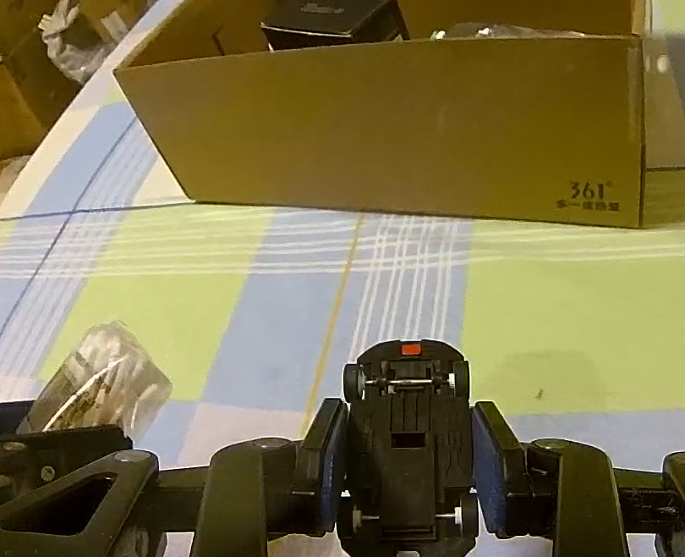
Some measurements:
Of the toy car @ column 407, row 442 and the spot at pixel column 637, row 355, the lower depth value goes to the toy car @ column 407, row 442.
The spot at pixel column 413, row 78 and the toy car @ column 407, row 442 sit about 22.7cm from each other.
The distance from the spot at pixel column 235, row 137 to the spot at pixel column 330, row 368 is 16.6cm.
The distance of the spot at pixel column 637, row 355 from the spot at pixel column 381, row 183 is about 18.5cm.
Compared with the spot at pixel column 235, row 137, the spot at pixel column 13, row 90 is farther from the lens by 76.9cm.
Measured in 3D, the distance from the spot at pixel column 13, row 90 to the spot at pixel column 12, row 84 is 1.5cm.
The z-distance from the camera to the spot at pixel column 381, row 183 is 38.8cm.
